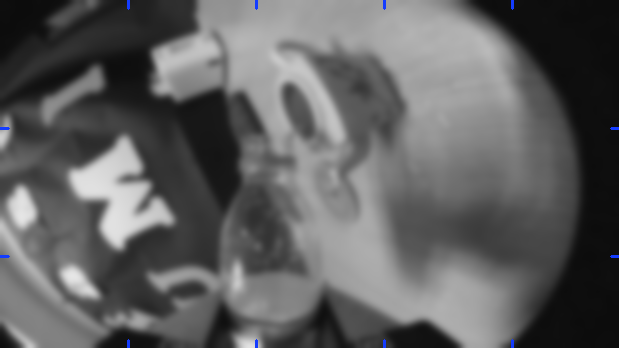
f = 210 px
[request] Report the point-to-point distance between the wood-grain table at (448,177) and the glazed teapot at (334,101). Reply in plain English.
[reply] The vector from the wood-grain table at (448,177) to the glazed teapot at (334,101) has a length of 0.109 m.
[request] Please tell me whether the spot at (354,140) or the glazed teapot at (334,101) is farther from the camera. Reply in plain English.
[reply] Out of the spot at (354,140) and the glazed teapot at (334,101), the one further from the camera is the spot at (354,140).
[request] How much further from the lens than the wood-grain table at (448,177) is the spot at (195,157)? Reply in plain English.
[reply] Compared with the wood-grain table at (448,177), the spot at (195,157) is farther from the lens by 0.397 m.
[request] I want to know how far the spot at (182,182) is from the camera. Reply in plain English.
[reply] The estimated depth of the spot at (182,182) from the camera is 0.523 m.
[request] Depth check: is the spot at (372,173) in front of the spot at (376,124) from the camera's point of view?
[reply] no
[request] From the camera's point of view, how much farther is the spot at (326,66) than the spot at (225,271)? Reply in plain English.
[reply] From the viewpoint, the spot at (326,66) is farther than the spot at (225,271) by approximately 0.023 m.
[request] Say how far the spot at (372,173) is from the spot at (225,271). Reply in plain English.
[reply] A string stretched from the spot at (372,173) to the spot at (225,271) would measure 0.186 m.
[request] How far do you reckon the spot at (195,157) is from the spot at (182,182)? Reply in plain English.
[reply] The 3D distance between the spot at (195,157) and the spot at (182,182) comes to 0.092 m.
